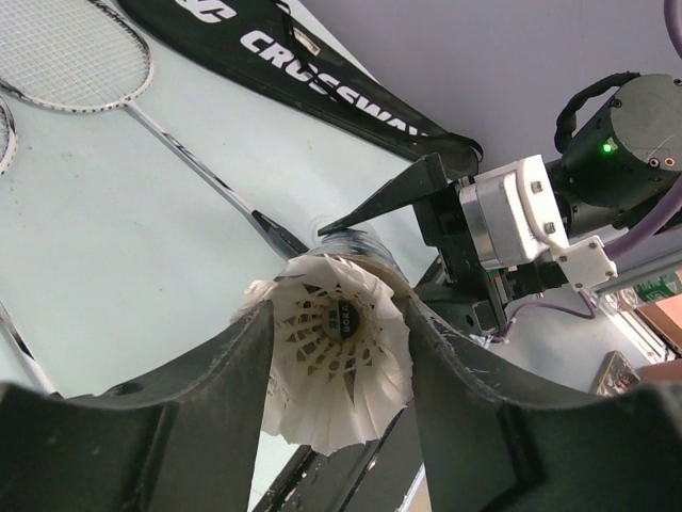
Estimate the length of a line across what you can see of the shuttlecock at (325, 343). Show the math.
Actual size ~ 7.1 cm
Endpoints: (303, 256), (352, 444)
Size in pixels = sqrt((352 - 303)**2 + (444 - 256)**2) = 194 px
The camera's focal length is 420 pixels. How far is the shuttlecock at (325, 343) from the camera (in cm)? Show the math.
Distance = focal length * actual size / size in pixels = 420 * 7.1 / 194 = 15.4 cm
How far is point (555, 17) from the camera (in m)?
0.661
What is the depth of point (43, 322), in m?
0.402
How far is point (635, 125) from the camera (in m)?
0.208
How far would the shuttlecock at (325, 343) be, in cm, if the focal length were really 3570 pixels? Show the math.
Distance = focal length * actual size / size in pixels = 3570 * 7.1 / 194 = 130.7 cm
